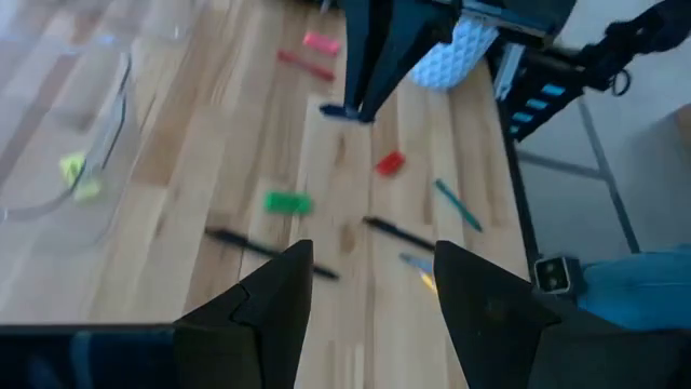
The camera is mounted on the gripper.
Laterally, the blue pen at (x=439, y=184) lies away from the gripper tips by 11.4 centimeters to the right.
The approach-axis offset between the TCP and the blue pen at (x=439, y=184) is 36.1 centimeters.
